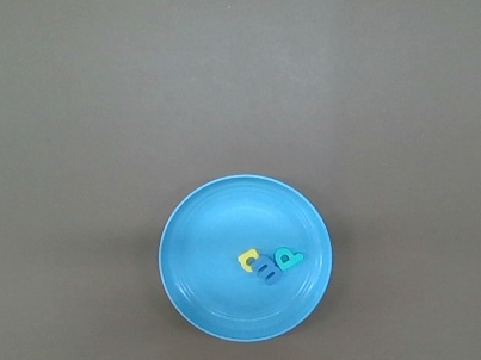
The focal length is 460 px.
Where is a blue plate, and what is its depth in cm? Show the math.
Position in the image: (239, 213)
Edges: (159, 258), (331, 258)
Size in the image = 331 - 159 = 172 px
Actual size ~ 19.7 cm
Distance from the camera = focal length * actual size / size in the image = 460 * 19.7 / 172 = 52.7 cm
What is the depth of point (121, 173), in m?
0.534
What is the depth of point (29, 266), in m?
0.554
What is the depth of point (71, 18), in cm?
50.2
